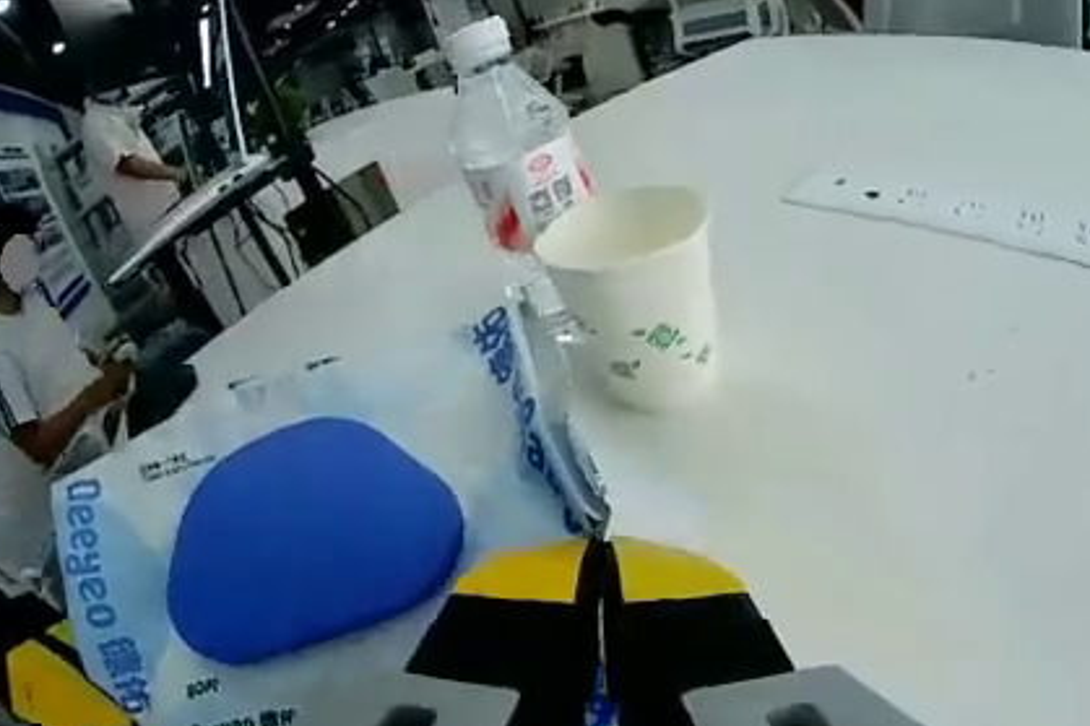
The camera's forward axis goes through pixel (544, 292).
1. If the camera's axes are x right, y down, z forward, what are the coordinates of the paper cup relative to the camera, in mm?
[13, -2, 212]
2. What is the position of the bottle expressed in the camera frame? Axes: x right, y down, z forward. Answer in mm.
[-34, -75, 261]
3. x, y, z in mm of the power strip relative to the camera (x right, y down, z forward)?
[266, -47, 267]
